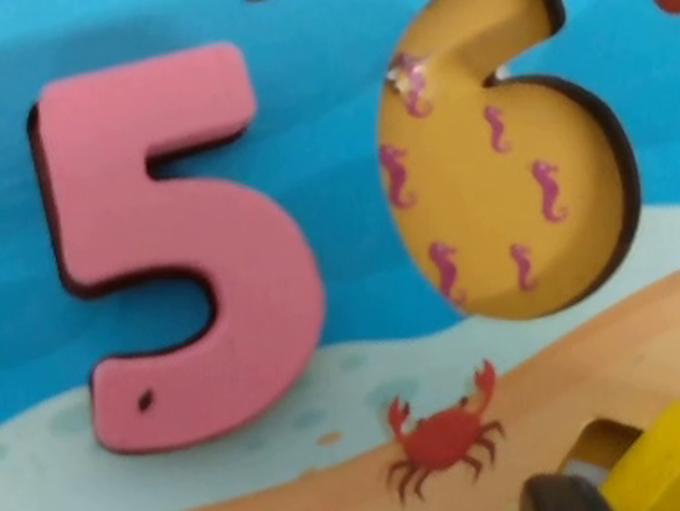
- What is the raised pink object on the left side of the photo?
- A number 5 puzzle piece
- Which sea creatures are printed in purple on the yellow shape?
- Seahorses
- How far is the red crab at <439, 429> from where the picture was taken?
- 11.7 centimeters
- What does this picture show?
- A close-up of a beach-themed number puzzle, with a pink number 5 piece, a yellow 6-shaped recess decorated with purple seahorses, and a red crab drawn on the sand.
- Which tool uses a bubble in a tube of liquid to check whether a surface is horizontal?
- A spirit level
